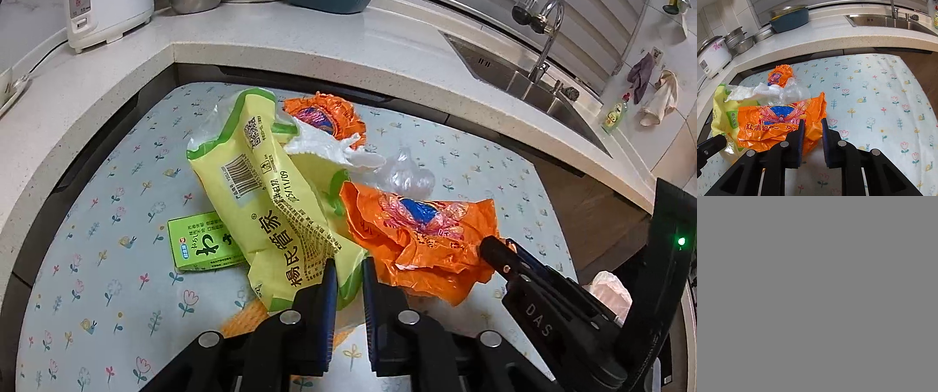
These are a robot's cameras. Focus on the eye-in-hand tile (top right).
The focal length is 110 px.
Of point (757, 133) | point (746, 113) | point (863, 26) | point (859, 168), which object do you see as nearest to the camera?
point (859, 168)

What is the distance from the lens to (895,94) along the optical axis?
0.640 feet

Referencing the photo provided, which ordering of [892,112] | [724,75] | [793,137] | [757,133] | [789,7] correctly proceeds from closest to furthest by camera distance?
[793,137] < [757,133] < [892,112] < [724,75] < [789,7]

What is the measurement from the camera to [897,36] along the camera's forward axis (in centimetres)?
24.7

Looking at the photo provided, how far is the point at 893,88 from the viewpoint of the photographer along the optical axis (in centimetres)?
20.5

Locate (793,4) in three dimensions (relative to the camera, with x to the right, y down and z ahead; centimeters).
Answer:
(-18.7, -75.2, 64.9)

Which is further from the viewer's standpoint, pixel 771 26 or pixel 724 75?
pixel 771 26

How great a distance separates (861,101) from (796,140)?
16.4cm

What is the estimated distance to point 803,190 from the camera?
0.123m

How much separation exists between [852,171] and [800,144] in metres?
0.045

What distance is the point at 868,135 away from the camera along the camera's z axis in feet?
0.526

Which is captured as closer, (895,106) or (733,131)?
(733,131)

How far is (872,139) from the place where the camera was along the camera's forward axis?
0.505ft

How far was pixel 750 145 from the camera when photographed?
0.118 meters

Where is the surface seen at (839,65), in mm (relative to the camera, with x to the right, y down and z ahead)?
(63, -94, 310)

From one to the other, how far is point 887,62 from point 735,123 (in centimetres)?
38.9

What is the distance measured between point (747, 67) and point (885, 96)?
52.0cm

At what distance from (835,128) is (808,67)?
22.5 cm

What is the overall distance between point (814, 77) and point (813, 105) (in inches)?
6.50

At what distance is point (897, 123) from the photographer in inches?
6.13

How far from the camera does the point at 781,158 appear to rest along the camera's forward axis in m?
0.063

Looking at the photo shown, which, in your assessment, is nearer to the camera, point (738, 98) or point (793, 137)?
point (793, 137)

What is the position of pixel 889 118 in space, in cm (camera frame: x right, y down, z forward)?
(12.9, 3.8, 16.6)
